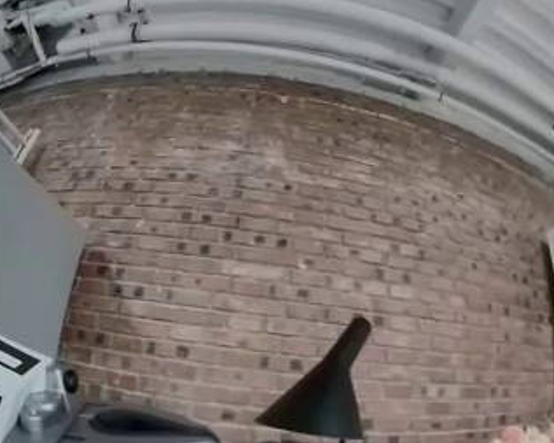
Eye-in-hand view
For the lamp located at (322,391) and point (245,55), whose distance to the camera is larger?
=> point (245,55)
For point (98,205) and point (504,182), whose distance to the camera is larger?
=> point (504,182)
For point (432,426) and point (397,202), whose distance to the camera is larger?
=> point (397,202)
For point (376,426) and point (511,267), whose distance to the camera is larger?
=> point (511,267)
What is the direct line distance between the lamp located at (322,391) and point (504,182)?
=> approx. 1727 millimetres
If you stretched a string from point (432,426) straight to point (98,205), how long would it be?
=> approx. 1514 millimetres
